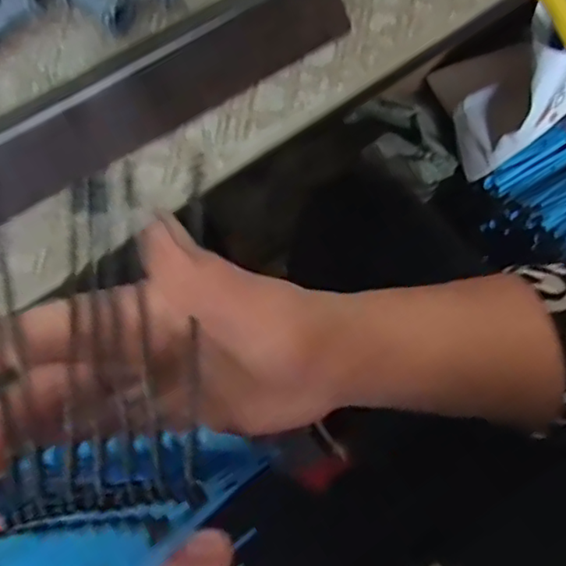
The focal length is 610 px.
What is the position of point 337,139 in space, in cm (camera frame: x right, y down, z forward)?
(8.6, -22.5, 92.2)

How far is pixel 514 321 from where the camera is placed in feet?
0.887

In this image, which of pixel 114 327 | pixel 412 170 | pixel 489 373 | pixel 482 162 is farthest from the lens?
pixel 412 170

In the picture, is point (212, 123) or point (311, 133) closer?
point (212, 123)

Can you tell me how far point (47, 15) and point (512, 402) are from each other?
296 millimetres

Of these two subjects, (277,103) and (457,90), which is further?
(457,90)

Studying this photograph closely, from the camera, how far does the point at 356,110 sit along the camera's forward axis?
2.966ft

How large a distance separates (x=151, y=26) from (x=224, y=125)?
6.5 cm

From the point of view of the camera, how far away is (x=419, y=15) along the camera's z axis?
30.0 centimetres

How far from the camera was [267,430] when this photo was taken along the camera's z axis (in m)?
0.257

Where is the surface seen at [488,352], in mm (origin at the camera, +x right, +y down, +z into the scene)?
(92, 30, 271)

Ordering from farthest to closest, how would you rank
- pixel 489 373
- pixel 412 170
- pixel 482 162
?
pixel 412 170
pixel 482 162
pixel 489 373

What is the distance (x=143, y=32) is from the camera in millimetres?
299

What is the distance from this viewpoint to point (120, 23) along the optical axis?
11.61 inches

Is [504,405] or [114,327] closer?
[114,327]

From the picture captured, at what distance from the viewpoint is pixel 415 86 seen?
0.853 meters

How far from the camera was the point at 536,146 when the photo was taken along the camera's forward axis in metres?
0.884

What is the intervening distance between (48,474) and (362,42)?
23.9 cm

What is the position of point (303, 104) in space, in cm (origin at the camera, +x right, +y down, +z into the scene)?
(1.1, -9.0, 29.6)

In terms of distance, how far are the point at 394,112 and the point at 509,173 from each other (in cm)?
19.4

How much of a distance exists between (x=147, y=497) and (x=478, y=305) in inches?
6.47

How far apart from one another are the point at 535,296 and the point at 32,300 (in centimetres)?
21.1

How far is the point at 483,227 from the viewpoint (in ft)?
3.125
